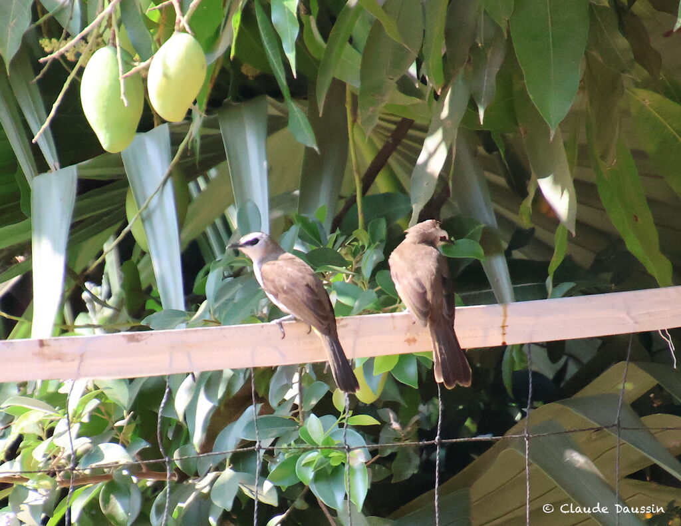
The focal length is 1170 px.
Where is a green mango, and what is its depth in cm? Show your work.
Location: (109, 99)
Opposite edges: (105, 46), (118, 150)
Apparent size = sqrt((118 - 105)^2 + (150 - 46)^2) = 105 px
Actual size: about 9.4 cm
Distance = focal length * actual size / apparent size = 1170 * 9.4 / 105 = 104.7 cm
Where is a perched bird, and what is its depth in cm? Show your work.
Location: (430, 297)
Opposite edges: (411, 227), (455, 384)
Apparent size = sqrt((455 - 411)^2 + (384 - 227)^2) = 163 px
Actual size: about 19.7 cm
Distance = focal length * actual size / apparent size = 1170 * 19.7 / 163 = 141.4 cm
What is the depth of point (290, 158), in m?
1.667
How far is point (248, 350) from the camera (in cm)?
120.3
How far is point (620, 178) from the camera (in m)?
1.447
